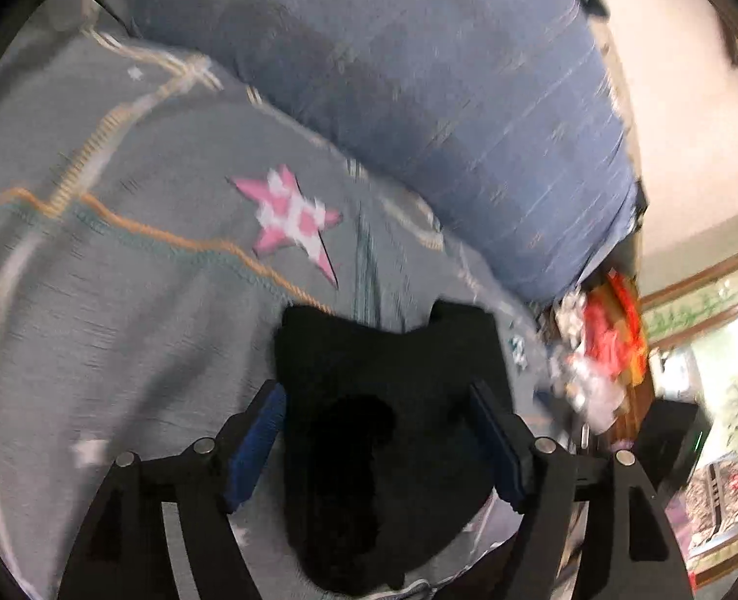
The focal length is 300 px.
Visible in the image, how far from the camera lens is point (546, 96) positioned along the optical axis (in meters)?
0.30

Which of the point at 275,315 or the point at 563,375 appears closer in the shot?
the point at 275,315

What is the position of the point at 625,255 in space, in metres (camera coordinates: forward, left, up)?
(0.781, -0.925, 0.166)

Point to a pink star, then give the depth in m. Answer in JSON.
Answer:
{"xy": [294, 218], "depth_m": 0.210}

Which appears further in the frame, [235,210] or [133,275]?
[235,210]

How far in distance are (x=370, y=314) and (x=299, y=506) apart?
5.83 inches

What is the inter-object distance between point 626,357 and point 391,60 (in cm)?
94.7

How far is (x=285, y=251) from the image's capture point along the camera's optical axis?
0.19m

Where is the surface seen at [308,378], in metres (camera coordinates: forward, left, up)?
(0.154, 0.032, -0.042)

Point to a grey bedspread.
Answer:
[108,317]

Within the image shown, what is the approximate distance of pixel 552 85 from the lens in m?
0.29

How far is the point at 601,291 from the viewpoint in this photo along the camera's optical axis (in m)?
0.75

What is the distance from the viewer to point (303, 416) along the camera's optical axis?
0.15 metres

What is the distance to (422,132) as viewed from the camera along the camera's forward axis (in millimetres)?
329

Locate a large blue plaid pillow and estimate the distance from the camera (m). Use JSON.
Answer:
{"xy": [449, 122], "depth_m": 0.322}

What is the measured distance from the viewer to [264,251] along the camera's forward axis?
17.9 centimetres

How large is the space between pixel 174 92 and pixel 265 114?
0.332ft

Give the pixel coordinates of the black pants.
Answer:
(377, 416)

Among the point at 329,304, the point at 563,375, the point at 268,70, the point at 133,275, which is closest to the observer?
the point at 133,275

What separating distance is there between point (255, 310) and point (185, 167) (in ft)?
0.35

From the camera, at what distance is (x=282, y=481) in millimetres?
134
